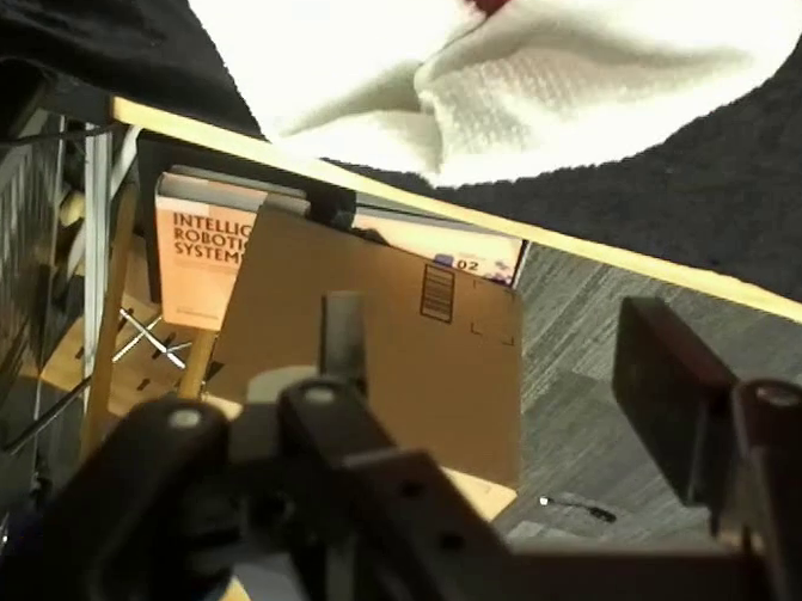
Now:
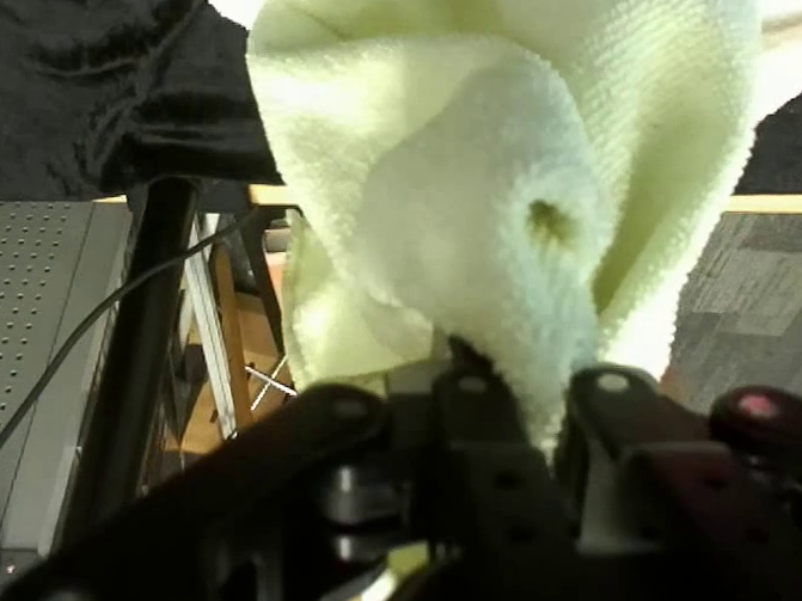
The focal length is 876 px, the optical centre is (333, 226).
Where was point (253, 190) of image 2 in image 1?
[117, 103]
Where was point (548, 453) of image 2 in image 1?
moved
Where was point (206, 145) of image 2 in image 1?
[72, 38]
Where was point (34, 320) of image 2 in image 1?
out of view
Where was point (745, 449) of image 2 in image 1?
on the gripper
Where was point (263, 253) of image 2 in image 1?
[154, 195]
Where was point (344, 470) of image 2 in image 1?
on the gripper
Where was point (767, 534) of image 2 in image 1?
on the gripper
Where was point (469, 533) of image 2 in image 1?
on the gripper
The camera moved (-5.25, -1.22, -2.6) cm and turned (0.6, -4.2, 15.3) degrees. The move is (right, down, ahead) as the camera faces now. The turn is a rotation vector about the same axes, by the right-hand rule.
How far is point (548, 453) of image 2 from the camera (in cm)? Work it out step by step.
Same point in image 1: it moved, so can't triangulate
Estimated depth ≈ 14.1 cm
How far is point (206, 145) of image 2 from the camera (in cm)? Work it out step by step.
Same point in image 1: (72, 38)
Lens distortion: small
Corrected for the turn = (72, 38) rotated by (-0.6, 4.2, -15.3) degrees = (102, 117)
Disparity in x = 102 − 206 = -104 px
Pixels from centre = 102 − 333 = -231 px
Depth = (focal length × move right − pixels from centre × move ahead) / disparity = (876 × (-5.25) − (-231) × (-2.6)) / (-104) = (-4599 − 600.6) / (-104) = -5199.6 / (-104) = 50.0 cm
